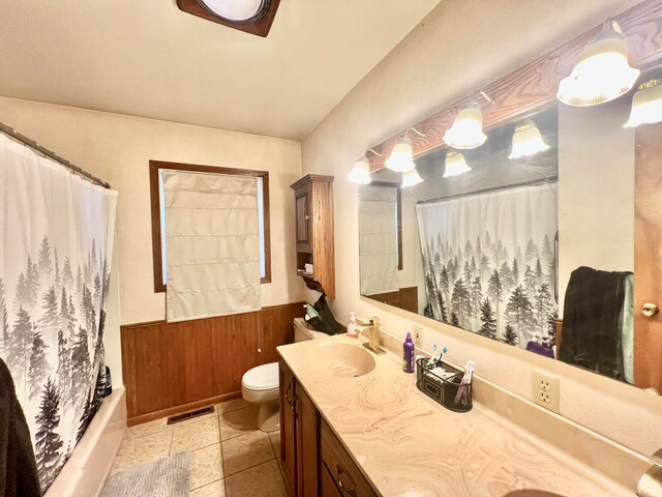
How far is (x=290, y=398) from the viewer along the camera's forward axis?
135cm

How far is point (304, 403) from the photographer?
1150 mm

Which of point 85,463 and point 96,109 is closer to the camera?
point 85,463

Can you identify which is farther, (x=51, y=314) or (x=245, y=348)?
(x=245, y=348)

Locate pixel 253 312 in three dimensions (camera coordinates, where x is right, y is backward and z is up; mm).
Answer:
(-728, -2498, -601)

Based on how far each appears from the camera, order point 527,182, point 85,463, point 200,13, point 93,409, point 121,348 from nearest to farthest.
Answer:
point 527,182
point 200,13
point 85,463
point 93,409
point 121,348

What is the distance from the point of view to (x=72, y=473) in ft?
4.22

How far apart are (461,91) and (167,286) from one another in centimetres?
241

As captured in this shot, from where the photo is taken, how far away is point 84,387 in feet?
4.98

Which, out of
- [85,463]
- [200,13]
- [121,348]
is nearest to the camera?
[200,13]

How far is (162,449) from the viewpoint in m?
1.87

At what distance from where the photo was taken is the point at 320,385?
1122 millimetres

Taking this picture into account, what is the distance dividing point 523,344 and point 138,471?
7.61 feet

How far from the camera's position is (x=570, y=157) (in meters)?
0.75

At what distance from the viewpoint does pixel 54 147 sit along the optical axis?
1884mm

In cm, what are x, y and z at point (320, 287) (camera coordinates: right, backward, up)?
(-9, -214, -31)

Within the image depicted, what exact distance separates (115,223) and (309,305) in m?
1.63

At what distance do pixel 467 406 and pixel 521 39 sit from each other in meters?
1.26

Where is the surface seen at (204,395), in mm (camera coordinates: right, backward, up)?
(-1116, -2330, -1289)

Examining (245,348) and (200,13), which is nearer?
(200,13)

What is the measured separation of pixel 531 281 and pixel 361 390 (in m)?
0.74

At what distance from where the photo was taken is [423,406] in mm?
974

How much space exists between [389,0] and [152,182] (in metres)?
2.05
